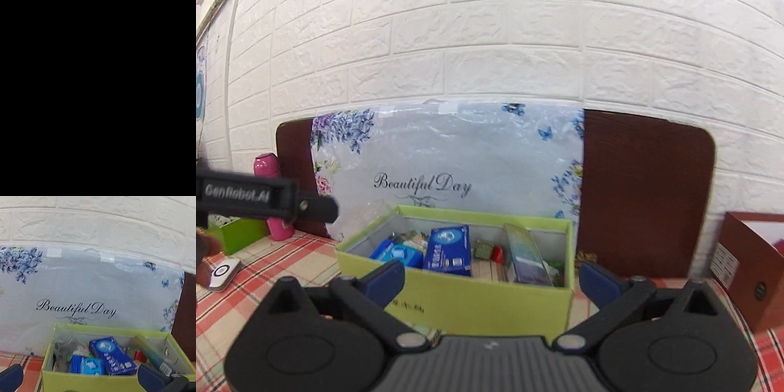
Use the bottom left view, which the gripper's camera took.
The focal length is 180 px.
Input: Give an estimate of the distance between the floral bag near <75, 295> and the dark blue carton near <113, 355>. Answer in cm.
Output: 14.3
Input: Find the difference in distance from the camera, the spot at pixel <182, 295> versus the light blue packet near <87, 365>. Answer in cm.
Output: 12.1
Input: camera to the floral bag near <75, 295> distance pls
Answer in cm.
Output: 37.2
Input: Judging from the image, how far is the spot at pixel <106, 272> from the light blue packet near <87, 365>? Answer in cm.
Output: 18.7
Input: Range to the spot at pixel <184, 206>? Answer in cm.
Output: 35.9
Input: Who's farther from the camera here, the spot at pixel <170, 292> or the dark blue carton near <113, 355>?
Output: spot at pixel <170, 292>
